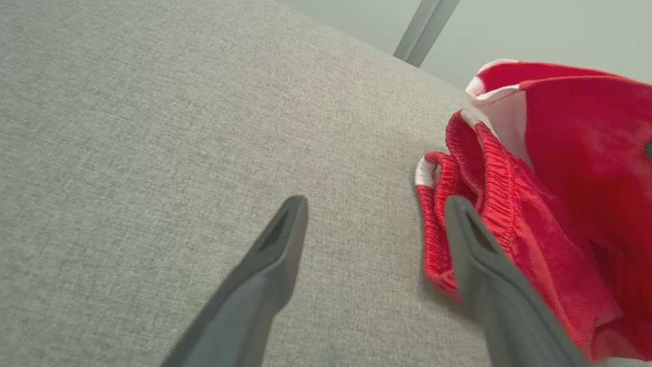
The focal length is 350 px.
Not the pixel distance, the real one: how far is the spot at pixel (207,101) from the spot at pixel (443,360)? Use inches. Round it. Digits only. 7
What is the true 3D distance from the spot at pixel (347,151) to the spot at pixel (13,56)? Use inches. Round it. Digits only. 7
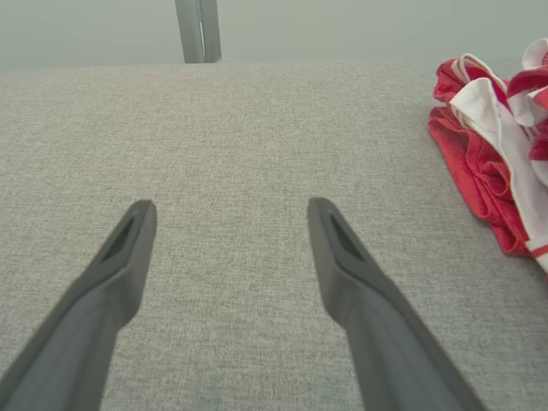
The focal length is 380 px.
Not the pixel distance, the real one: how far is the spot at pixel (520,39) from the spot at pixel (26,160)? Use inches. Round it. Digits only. 27
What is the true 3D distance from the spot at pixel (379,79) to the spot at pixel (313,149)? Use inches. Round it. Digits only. 5
